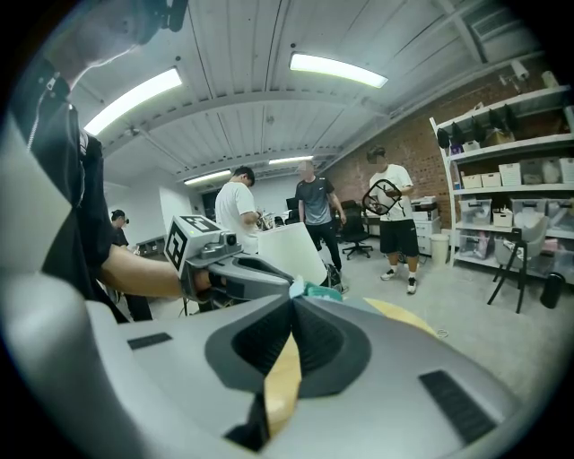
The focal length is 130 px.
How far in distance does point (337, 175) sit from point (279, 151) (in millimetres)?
2188

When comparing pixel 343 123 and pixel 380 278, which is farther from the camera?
pixel 343 123

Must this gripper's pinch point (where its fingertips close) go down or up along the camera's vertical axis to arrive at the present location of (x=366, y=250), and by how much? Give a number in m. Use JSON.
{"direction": "down", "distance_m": 0.440}

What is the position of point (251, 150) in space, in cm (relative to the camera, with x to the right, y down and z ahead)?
(-103.4, -200.9, 313.8)

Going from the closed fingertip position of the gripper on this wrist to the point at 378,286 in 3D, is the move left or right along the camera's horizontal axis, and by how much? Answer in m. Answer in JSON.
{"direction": "right", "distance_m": 1.154}

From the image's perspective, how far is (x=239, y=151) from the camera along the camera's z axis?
10.022ft

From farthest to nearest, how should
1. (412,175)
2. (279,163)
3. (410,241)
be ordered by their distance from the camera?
(279,163) → (412,175) → (410,241)

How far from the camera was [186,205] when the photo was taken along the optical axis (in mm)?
3472

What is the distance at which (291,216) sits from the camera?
107.69 inches

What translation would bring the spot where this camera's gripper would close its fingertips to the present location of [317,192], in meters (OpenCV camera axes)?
(0.338, -0.515, 1.602)

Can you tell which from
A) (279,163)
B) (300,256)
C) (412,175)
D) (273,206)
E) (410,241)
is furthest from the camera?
(273,206)

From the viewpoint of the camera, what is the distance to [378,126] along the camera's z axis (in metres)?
2.319

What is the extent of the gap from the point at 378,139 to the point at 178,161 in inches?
186.02

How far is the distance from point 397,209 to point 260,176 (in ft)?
15.113

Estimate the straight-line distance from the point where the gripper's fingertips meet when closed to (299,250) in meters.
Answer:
0.229

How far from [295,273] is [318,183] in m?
1.578

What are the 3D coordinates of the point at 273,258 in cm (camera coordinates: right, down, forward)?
(-4.6, 7.8, 33.2)

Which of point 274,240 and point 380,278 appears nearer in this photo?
point 274,240

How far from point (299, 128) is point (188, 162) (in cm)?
277.0

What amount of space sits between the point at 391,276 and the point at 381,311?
1.599 meters

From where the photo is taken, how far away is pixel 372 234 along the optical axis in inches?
138.14

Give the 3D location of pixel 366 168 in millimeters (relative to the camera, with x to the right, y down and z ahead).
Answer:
(1989, -1592, 3164)

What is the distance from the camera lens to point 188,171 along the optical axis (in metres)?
3.011

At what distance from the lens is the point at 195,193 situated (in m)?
4.214

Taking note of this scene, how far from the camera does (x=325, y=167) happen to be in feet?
15.692

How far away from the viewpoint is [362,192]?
11.583 ft

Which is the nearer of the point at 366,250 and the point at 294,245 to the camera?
the point at 294,245
